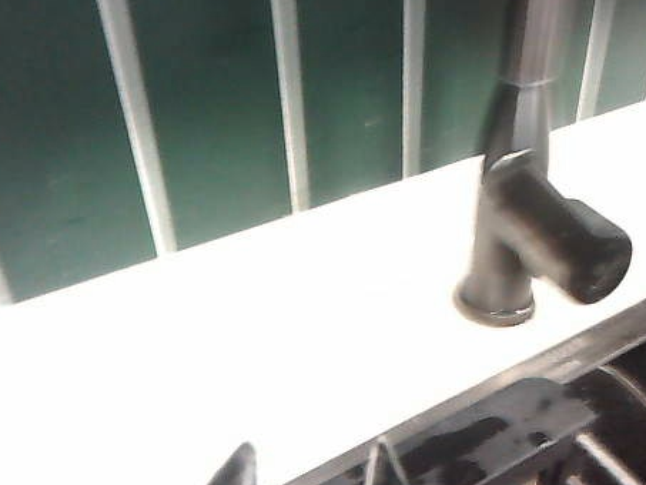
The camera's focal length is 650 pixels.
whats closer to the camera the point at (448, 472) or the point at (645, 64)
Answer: The point at (448, 472).
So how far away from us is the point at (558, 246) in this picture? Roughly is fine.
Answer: Approximately 29 centimetres.
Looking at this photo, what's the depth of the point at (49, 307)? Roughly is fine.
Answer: Approximately 33 centimetres.
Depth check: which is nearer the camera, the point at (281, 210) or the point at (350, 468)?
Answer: The point at (350, 468).
